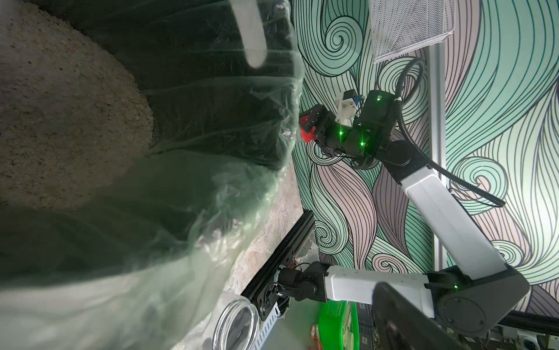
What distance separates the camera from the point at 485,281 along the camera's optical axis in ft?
0.959

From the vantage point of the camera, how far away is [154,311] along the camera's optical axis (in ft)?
0.210

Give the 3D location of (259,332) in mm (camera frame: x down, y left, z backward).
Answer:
(329, 37, -448)

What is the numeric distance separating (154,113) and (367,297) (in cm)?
48.8

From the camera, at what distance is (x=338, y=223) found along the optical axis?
75.6 cm

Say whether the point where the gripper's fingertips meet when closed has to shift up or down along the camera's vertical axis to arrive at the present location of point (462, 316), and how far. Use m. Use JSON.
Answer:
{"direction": "down", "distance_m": 0.148}

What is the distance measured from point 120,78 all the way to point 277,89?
20.2 cm

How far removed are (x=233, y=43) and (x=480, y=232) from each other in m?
0.425

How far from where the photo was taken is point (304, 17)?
23.23 inches

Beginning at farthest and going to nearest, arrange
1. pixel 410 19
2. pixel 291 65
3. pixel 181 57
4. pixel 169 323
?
pixel 410 19, pixel 181 57, pixel 291 65, pixel 169 323

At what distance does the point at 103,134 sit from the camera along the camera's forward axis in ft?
0.698

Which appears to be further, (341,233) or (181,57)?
(341,233)

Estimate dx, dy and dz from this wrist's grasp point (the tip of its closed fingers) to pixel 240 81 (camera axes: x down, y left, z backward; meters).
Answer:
(-0.124, 0.029, -0.065)

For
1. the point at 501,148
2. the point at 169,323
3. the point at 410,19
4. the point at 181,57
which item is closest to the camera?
the point at 169,323

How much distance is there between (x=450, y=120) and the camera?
50.6 cm

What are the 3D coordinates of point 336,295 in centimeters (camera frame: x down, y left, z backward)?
(24.2, -13.5, -43.6)

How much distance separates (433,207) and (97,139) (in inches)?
19.03

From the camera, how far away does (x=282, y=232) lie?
22.55 inches

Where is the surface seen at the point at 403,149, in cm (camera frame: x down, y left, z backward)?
(-4.8, -22.5, -34.5)

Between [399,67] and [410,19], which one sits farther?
[399,67]

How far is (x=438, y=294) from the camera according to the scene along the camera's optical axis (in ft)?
1.086

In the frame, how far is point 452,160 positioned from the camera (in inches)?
20.76

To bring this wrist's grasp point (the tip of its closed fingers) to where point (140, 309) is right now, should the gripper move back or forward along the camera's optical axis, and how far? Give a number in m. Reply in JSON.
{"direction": "back", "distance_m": 0.035}

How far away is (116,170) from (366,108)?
0.424m

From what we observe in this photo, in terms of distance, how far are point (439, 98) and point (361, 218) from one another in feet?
1.323

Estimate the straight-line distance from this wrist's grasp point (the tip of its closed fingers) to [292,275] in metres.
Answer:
0.438

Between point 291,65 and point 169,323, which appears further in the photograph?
point 291,65
